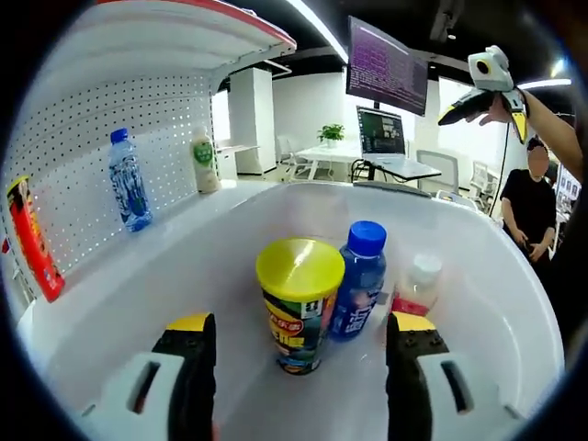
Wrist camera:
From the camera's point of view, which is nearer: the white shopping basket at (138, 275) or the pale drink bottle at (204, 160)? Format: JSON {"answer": "white shopping basket"}
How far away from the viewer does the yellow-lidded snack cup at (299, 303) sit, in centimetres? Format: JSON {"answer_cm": 12.6}
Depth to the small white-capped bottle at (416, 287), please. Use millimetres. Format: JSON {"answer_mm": 183}
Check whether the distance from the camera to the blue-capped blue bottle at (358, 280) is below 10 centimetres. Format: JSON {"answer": false}
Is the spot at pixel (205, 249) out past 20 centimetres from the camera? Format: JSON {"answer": false}
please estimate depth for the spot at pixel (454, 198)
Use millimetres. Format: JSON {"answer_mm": 1042}
